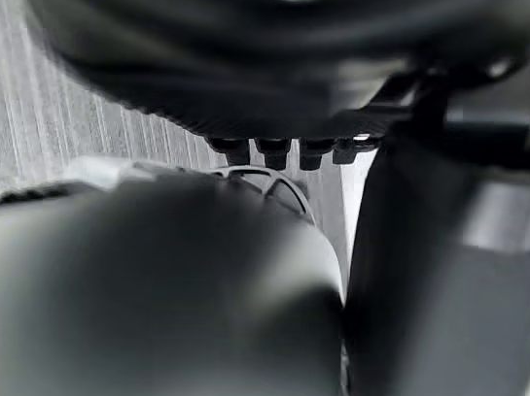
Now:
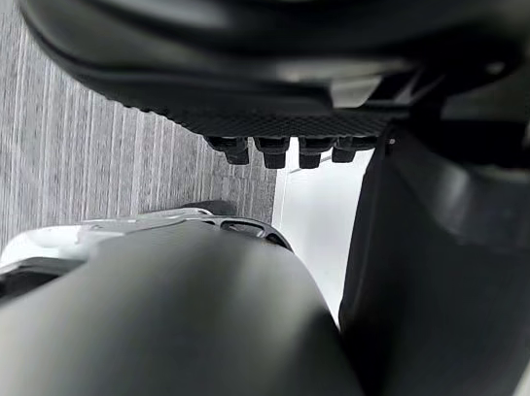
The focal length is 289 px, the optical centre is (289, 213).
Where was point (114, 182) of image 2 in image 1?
hidden
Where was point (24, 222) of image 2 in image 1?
hidden
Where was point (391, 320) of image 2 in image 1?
on the gripper
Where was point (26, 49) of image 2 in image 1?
hidden
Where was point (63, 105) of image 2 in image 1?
[140, 123]
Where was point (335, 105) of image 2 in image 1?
on the gripper
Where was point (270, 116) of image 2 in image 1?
on the gripper
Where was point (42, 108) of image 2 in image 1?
[123, 130]
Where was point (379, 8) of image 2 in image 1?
on the gripper
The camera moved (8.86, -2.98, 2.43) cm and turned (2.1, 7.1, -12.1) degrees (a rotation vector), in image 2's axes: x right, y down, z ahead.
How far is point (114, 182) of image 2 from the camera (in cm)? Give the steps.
Match in image 1: hidden, so can't triangulate
Depth by eye ≈ 56.9 cm
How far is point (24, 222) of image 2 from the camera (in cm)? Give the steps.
Match in image 1: hidden, so can't triangulate
Depth by eye ≈ 53.8 cm
